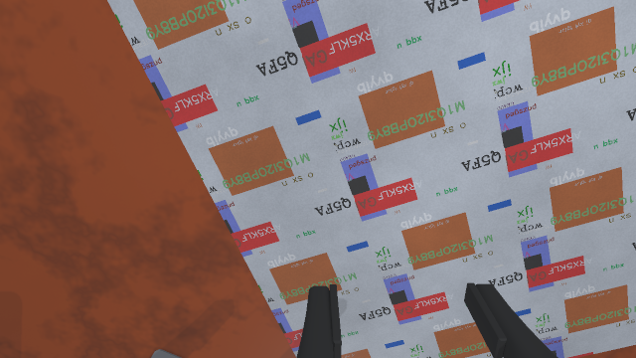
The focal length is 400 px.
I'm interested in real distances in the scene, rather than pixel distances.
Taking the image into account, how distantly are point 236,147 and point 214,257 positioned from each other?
0.210 feet

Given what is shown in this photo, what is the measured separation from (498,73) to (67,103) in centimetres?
18.9

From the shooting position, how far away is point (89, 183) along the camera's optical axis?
0.193m

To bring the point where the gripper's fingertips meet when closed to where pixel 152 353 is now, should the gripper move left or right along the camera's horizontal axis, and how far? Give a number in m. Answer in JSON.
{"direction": "left", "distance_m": 0.128}

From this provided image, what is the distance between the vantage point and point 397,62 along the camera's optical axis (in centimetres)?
16.6

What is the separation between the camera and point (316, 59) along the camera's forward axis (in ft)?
0.546

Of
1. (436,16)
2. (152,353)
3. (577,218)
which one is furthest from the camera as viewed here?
(152,353)

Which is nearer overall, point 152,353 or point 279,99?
point 279,99

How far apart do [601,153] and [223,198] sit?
0.179 meters

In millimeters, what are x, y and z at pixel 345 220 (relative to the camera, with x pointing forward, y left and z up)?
(199, -14, -21)

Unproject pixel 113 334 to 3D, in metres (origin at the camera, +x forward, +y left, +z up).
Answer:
(0.234, 0.121, -0.092)

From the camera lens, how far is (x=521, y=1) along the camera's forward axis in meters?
0.156

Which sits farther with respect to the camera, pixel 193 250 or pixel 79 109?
pixel 193 250

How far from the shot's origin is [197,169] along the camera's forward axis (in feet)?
0.618

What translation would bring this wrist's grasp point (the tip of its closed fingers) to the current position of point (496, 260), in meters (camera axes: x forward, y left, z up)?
(0.075, -0.066, -0.005)

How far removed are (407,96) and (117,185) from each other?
0.144m

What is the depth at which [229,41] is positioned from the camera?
0.164 meters

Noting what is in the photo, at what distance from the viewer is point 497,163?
185 mm

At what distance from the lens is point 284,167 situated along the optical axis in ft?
0.614

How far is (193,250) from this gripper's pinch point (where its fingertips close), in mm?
120

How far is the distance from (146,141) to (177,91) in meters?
0.029

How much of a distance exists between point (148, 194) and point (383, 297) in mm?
135

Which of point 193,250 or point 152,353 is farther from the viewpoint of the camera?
point 152,353

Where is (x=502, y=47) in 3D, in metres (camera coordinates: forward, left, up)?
(0.163, -0.076, 0.054)

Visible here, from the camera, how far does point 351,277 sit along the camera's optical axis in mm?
214

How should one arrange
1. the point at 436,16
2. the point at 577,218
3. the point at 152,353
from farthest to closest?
the point at 152,353
the point at 577,218
the point at 436,16
